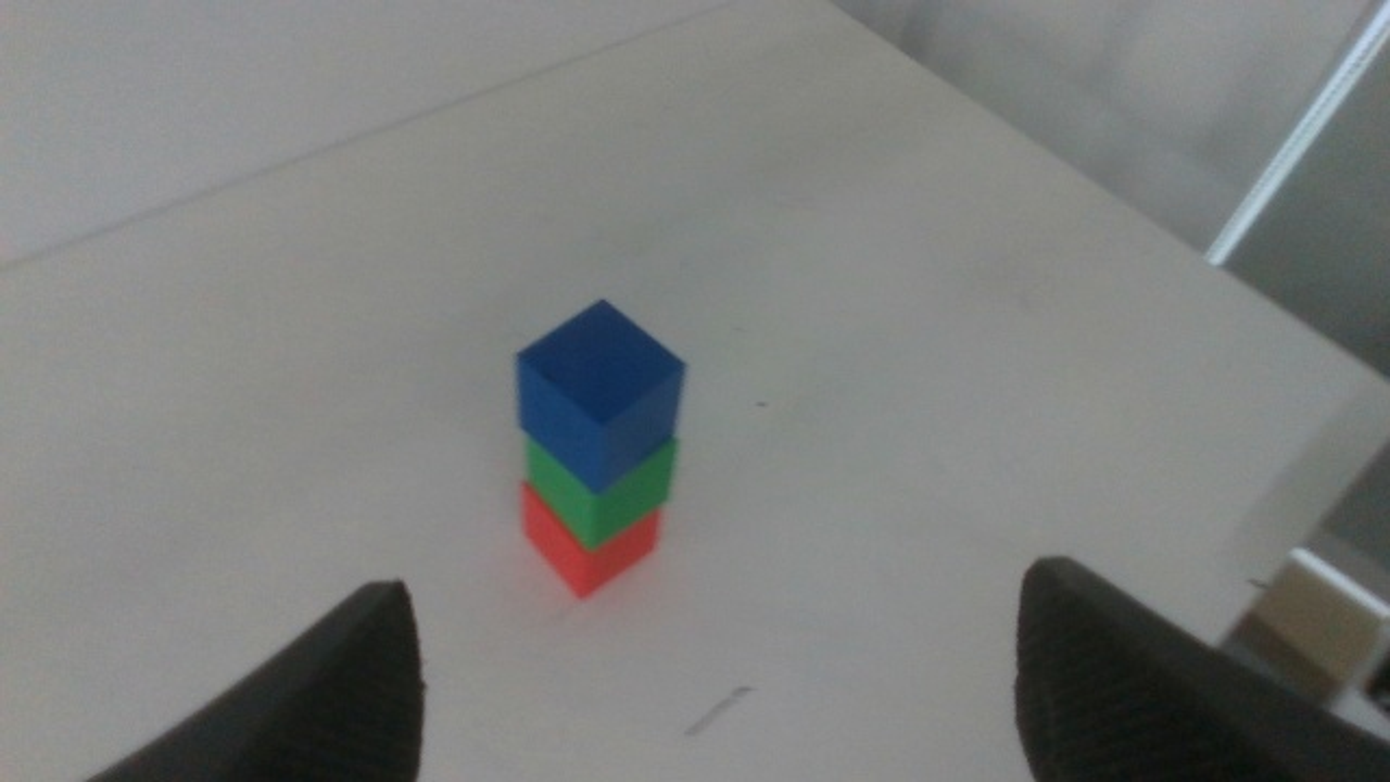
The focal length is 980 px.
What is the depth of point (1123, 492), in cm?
57.1
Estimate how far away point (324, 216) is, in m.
0.661
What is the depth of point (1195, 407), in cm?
61.7
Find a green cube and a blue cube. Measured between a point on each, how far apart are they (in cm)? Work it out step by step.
Green cube: at (596, 513), depth ≈ 43.7 cm
Blue cube: at (600, 379), depth ≈ 40.0 cm
Gap in the image plane ≈ 6.0 cm
Depth gap = 43.7 − 40.0 = 3.7 cm
Straight-line distance = √(gap in the image plane² + depth gap²) = √(6.0² + 3.7²) = 7.0 cm
